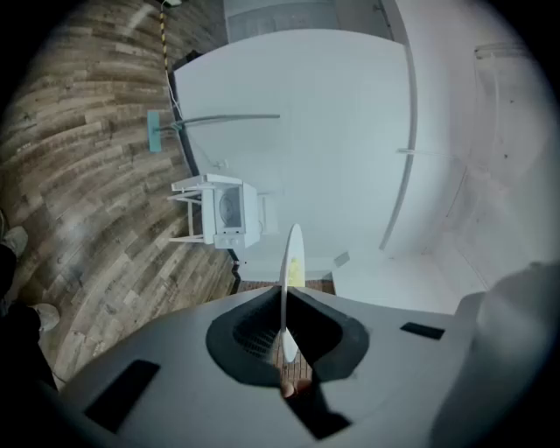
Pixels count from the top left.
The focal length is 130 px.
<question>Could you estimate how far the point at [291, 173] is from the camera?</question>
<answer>111.8 cm</answer>
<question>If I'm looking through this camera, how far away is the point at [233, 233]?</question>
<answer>86.8 cm</answer>
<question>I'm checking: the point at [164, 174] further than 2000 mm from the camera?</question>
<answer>nope</answer>
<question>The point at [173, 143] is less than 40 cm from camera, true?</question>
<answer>nope</answer>
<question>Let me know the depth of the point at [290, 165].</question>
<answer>107.8 cm</answer>
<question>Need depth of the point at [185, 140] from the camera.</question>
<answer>97.1 cm</answer>
